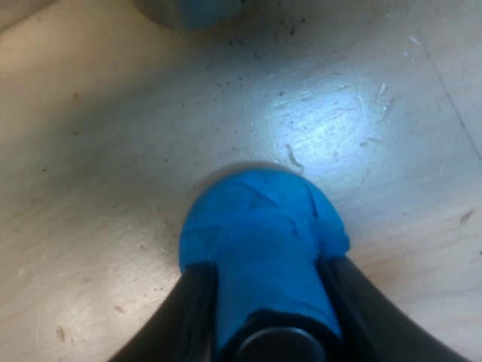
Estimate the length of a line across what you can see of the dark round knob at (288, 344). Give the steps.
Real size ~ 1.4 cm
Endpoints: (241, 344), (320, 344)
Apparent size = 320 - 241 = 79 px
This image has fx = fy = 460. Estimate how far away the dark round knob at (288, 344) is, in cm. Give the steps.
Distance = focal length * real size / apparent size = 460 * 1.4 / 79 = 8.2 cm
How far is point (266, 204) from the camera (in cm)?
12.3
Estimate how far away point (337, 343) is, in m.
0.082
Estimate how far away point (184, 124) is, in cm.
13.6
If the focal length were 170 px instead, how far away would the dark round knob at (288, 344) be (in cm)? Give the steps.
Distance = focal length * real size / apparent size = 170 * 1.4 / 79 = 3.0 cm
